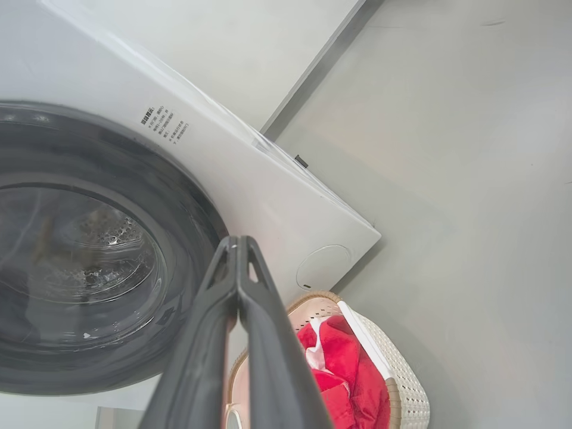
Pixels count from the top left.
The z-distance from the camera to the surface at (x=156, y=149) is 336 millimetres.
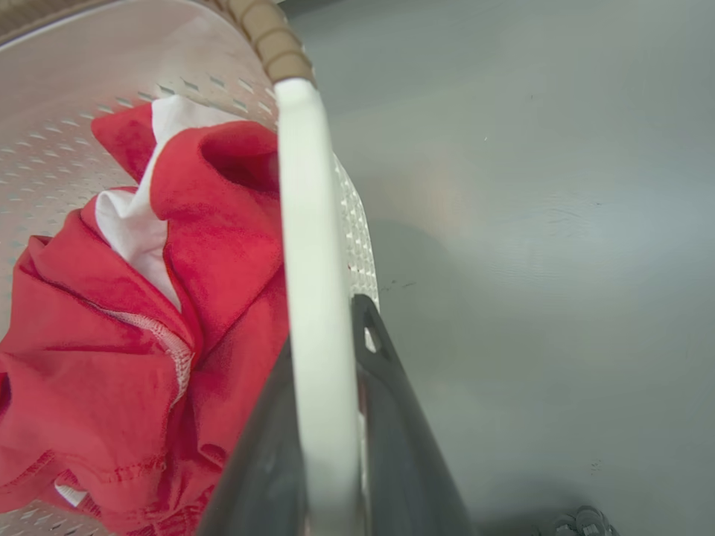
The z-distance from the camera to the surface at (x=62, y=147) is 214 millimetres.
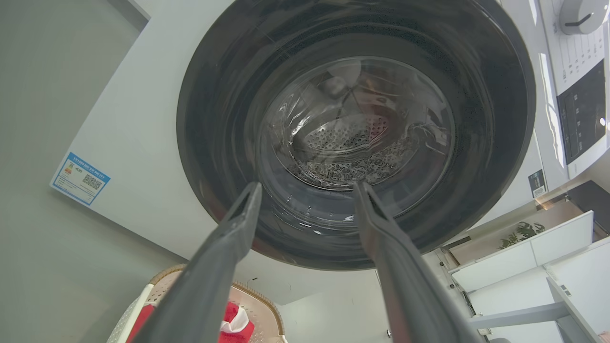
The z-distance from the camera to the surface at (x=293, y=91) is 355 millimetres.
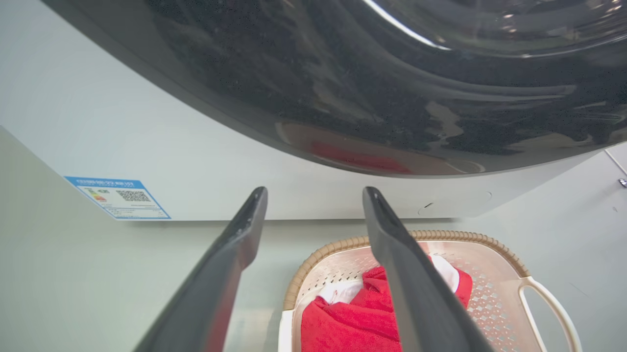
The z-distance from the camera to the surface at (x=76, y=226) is 315 millimetres.
